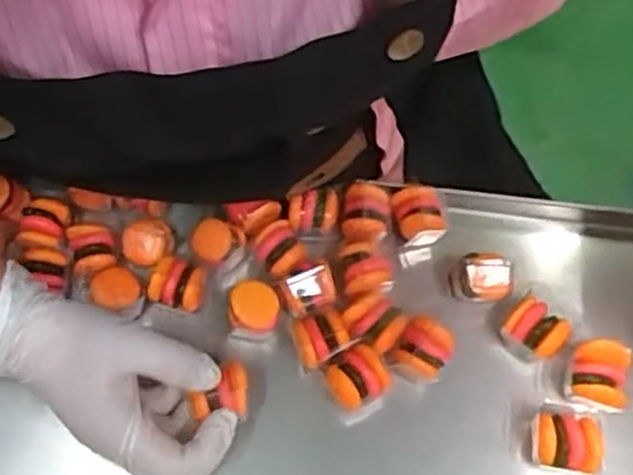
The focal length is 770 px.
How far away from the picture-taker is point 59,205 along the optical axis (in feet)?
1.594

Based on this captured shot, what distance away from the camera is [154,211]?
0.503 m

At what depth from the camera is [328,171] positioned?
470mm

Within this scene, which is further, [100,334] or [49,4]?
[100,334]

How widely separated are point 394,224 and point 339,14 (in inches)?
8.87

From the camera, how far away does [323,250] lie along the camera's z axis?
1.665 feet

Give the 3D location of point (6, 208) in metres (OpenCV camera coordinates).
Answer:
(-0.201, -0.019, 0.480)

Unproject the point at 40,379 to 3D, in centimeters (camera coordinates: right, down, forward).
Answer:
(-14.8, 7.5, 40.2)

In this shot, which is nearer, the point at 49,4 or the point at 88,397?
the point at 49,4

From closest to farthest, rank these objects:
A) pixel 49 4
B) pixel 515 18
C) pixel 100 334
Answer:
pixel 49 4 < pixel 515 18 < pixel 100 334

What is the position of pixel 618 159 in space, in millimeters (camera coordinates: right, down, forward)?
(547, -146, 1485)

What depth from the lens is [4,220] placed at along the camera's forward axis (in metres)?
0.481

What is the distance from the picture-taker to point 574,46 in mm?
1532

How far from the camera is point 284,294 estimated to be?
469mm

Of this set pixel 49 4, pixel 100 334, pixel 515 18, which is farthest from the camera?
pixel 100 334

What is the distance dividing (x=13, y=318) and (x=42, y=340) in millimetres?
19

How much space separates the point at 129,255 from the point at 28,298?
84 mm

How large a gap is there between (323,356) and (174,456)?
0.347 feet

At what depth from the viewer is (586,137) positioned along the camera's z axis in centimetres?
151.4

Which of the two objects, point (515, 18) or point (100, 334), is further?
point (100, 334)

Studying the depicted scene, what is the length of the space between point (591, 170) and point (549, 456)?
3.764 feet

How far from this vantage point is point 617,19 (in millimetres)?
1501

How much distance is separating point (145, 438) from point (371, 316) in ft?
0.491
